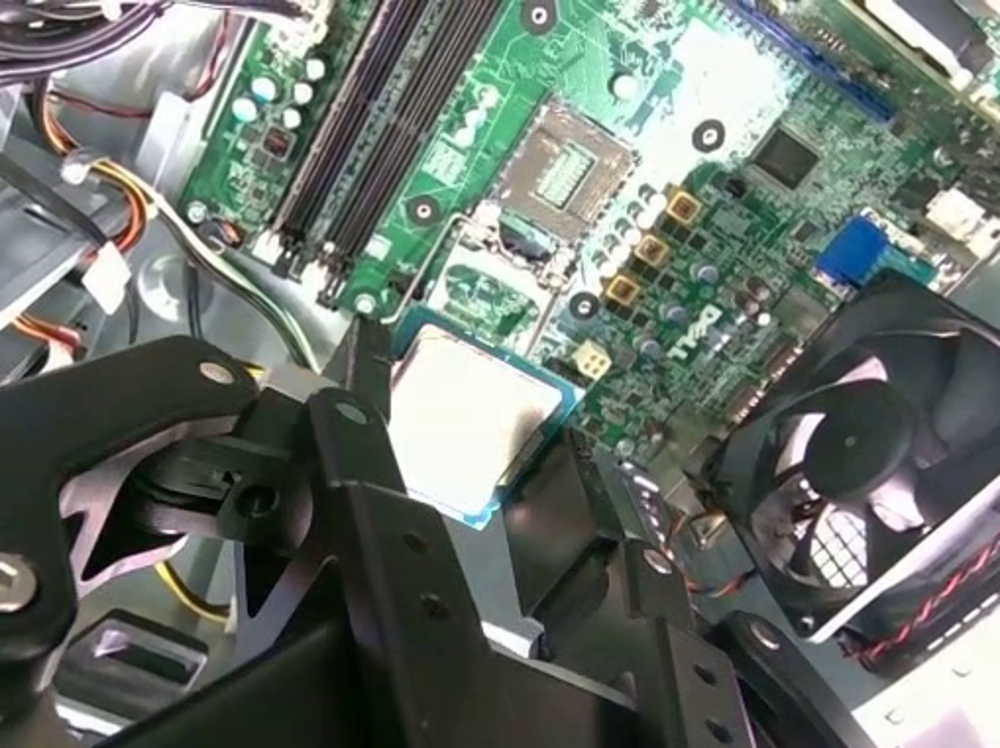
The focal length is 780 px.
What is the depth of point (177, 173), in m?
0.290
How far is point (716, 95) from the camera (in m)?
0.271
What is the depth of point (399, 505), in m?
0.095
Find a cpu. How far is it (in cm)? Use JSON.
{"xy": [466, 411], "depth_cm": 15.2}
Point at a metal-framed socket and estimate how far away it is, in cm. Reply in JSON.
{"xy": [568, 169], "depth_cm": 28.3}
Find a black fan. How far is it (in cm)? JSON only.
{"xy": [867, 474], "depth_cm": 22.4}
